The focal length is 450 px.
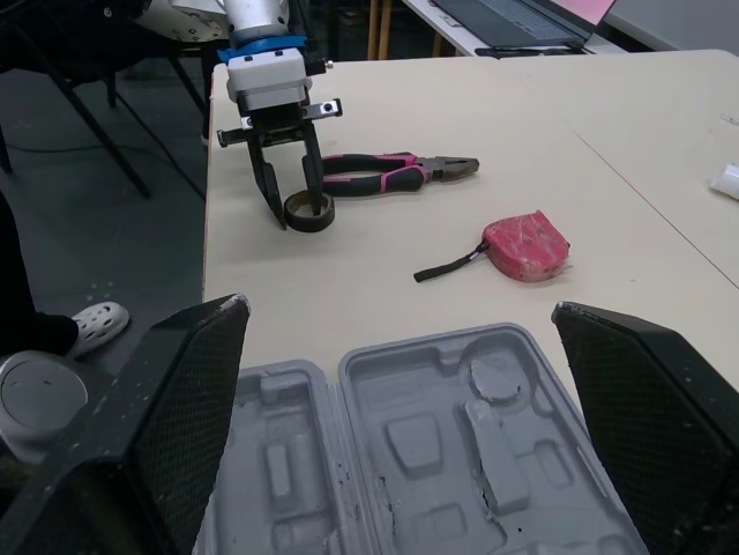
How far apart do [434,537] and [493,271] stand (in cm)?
19.1

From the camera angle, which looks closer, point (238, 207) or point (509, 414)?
point (509, 414)

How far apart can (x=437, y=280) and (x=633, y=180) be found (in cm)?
25.0

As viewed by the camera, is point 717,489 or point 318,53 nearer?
point 717,489

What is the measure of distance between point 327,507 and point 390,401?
0.064 meters

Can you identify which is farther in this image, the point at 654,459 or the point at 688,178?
the point at 688,178

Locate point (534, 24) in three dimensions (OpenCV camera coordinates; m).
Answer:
(0.350, -0.546, 0.958)

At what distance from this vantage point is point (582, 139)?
48.3cm

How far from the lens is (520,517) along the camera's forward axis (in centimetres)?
20.9

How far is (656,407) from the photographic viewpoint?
0.225ft

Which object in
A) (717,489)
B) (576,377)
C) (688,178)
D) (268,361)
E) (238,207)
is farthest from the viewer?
(688,178)

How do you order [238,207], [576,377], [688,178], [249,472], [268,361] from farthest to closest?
[688,178], [238,207], [268,361], [249,472], [576,377]

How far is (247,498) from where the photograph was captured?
0.211 metres

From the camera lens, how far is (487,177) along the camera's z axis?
0.422 meters

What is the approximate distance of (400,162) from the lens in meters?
0.410

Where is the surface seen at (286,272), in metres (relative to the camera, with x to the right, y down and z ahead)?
(-0.061, -0.005, 0.328)

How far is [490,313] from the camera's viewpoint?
0.307 metres

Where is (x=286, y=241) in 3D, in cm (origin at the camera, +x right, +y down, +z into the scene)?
(-6.6, -2.9, 35.2)

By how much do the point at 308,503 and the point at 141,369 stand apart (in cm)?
17.2

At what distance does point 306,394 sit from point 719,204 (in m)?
0.417

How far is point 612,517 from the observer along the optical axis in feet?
0.687

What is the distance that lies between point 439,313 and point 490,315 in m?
0.035

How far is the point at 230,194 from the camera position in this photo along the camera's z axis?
391 millimetres
